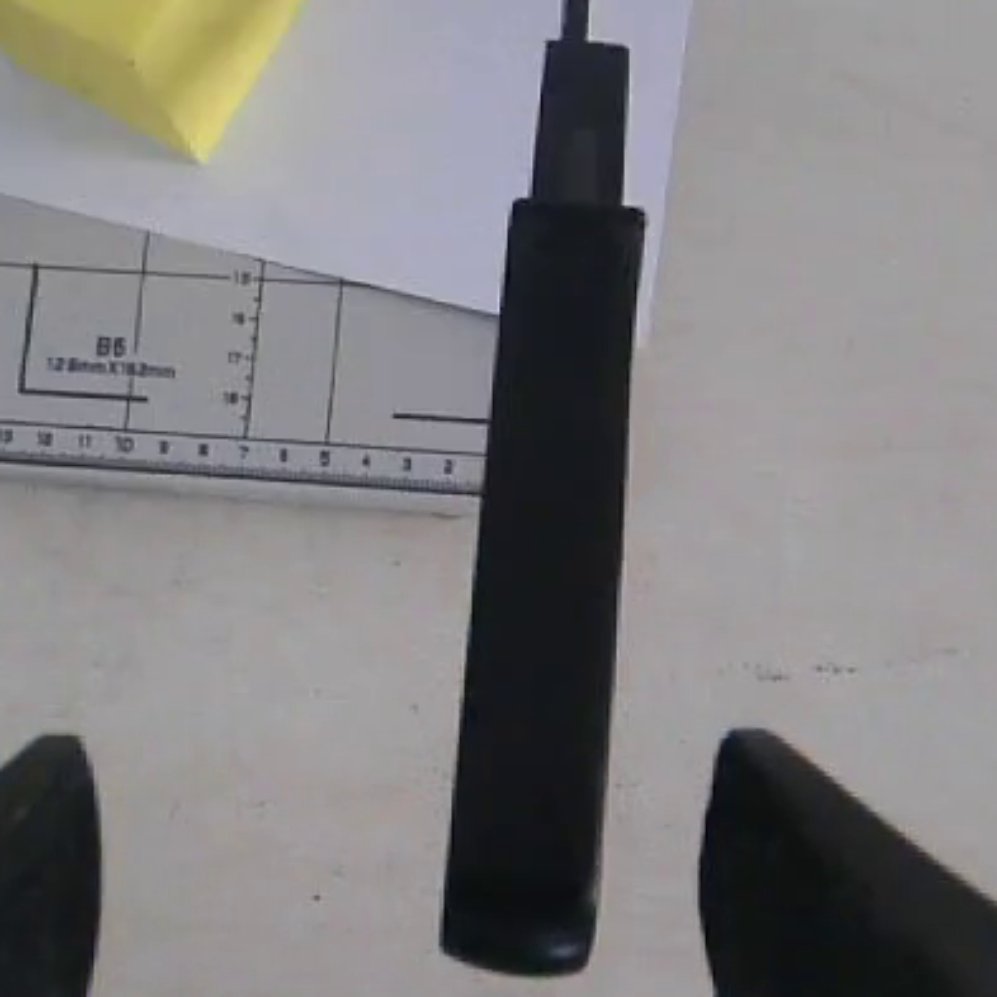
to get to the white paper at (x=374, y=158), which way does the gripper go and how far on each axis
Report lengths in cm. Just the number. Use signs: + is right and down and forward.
-0.5, -3.9, +22.0
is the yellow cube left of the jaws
yes
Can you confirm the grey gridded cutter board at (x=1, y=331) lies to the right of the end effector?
no
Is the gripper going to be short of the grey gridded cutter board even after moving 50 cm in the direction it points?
no
